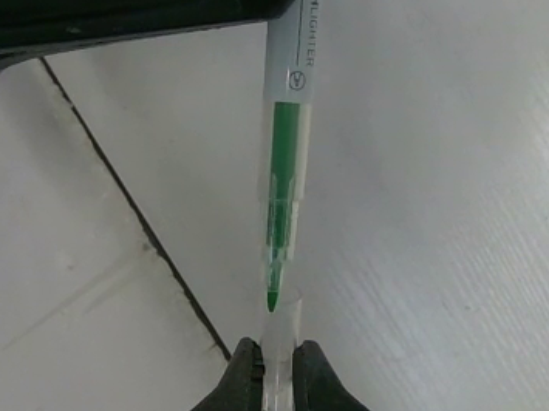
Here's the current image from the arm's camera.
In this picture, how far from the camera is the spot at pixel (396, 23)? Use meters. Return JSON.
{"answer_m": 0.271}
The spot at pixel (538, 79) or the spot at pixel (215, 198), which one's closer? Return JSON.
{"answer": "spot at pixel (538, 79)"}
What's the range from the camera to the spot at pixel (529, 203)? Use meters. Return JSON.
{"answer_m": 0.263}
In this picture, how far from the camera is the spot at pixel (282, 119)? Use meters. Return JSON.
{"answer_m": 0.118}
